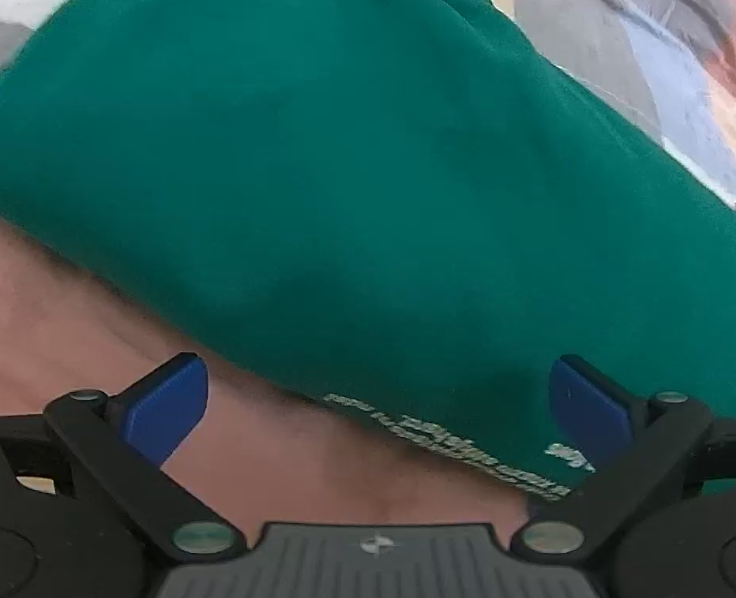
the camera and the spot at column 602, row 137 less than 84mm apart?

No.

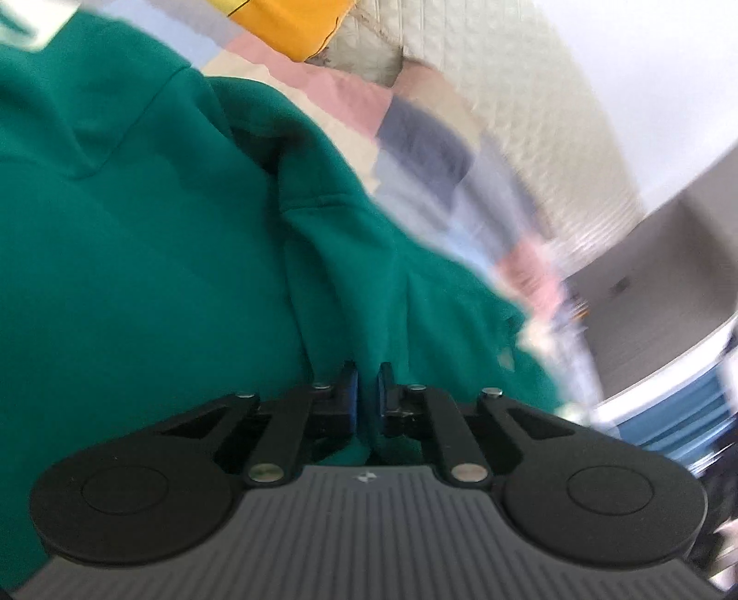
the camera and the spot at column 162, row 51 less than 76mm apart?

No.

